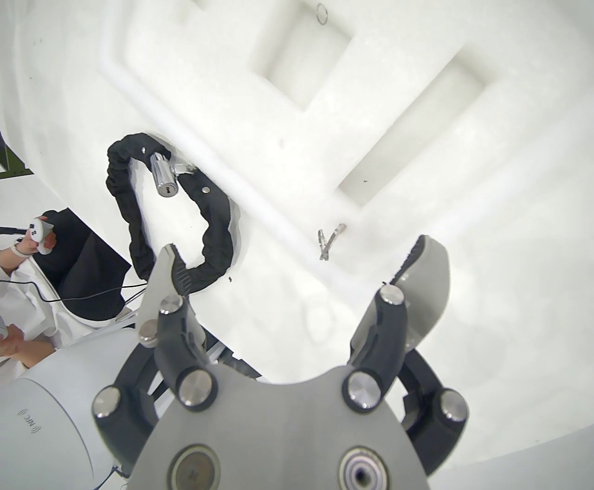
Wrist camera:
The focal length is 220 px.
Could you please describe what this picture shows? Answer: A two-fingered robotic gripper is positioned over a white surface with recessed areas, on which lie a black fabric-covered loop lock, small silver keys and a metal ring, while part of a person is visible at the left edge.
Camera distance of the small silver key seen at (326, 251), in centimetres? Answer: 15.9
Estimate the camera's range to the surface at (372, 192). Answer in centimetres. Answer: 14.1
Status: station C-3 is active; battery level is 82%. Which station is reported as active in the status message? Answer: Station C-3
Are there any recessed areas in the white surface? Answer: Yes, the white surface contains recessed areas.
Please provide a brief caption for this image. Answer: Robotic gripper above a lock and keys
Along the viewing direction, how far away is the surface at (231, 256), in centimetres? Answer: 24.3
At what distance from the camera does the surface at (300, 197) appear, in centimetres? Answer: 16.0
